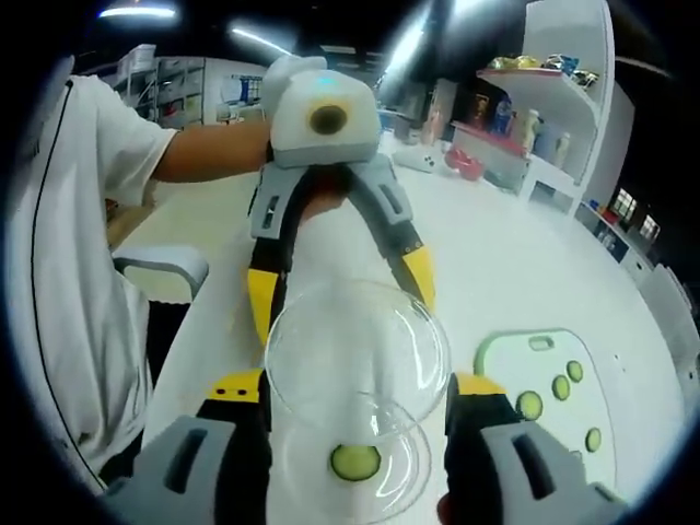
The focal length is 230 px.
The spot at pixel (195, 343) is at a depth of 153 millimetres.
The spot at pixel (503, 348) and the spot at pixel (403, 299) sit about 132 millimetres from each other.
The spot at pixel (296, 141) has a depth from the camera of 129 millimetres.
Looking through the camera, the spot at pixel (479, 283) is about 262 millimetres away.
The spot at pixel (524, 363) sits 172 millimetres from the camera.
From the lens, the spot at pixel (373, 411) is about 110 millimetres away.
